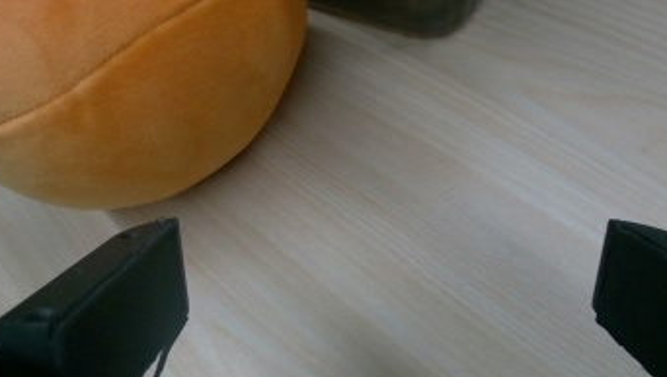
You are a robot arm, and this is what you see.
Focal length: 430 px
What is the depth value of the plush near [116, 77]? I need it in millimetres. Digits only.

133

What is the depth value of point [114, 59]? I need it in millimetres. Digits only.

131

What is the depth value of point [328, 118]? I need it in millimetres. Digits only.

215

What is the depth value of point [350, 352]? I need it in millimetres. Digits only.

163

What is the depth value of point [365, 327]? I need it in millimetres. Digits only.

166

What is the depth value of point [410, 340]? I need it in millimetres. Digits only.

161

